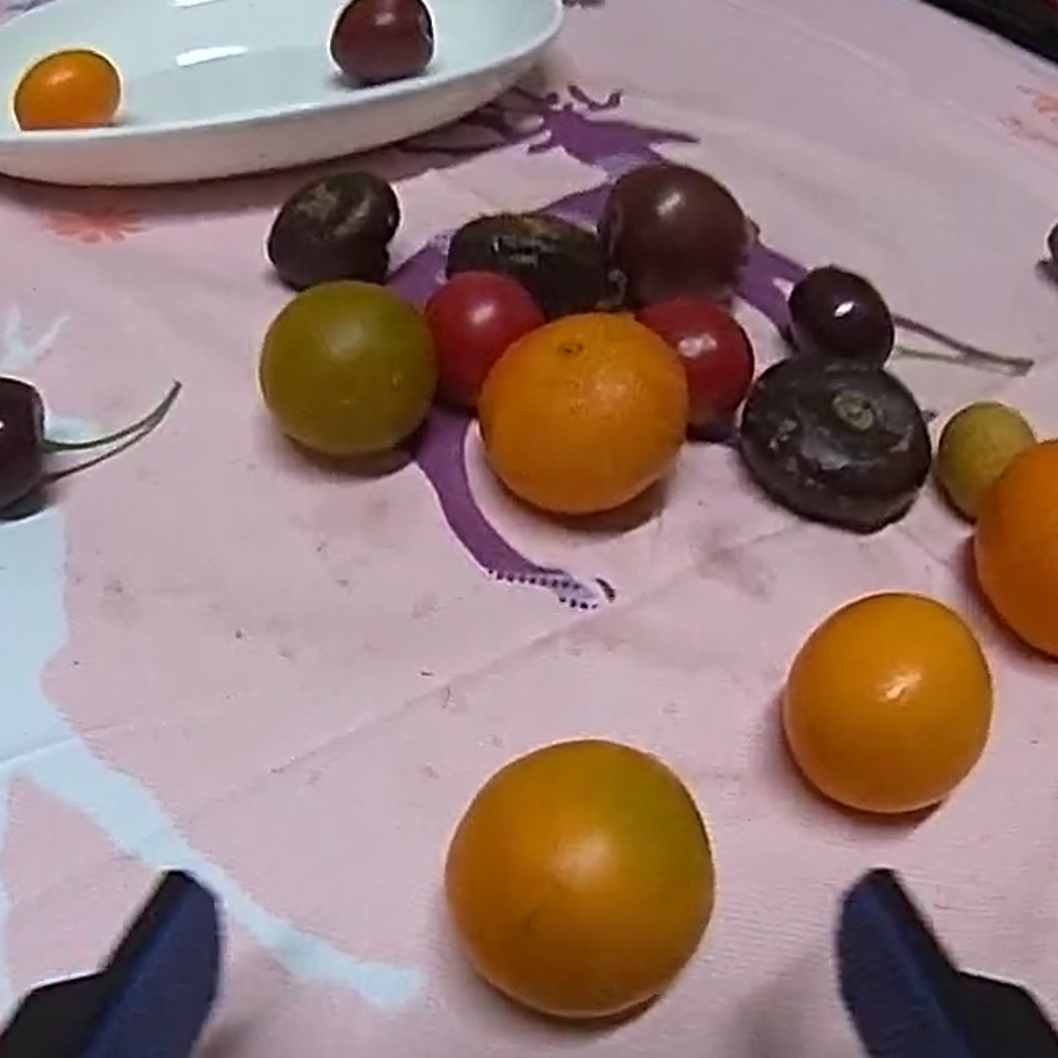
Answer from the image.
- Poking the white plate at (x=218, y=53) so it moves away from the image's vertical centre line: right or left side?
= right
- If the camera's view of one object were obstructed by the other after lining them up, which would be doing the obstructing, the orange fruit at (x=582, y=857) or the dark red fruit at (x=381, y=38)?
= the orange fruit
- If you tore the picture into two strips with a vertical tear separating the orange fruit at (x=582, y=857) from the dark red fruit at (x=381, y=38), which strip would the dark red fruit at (x=381, y=38) be on, the left or right strip?
= left
- To push the dark red fruit at (x=381, y=38) closer to the orange fruit at (x=582, y=857), which way in the camera image should the gripper shove it, right or left?
= right
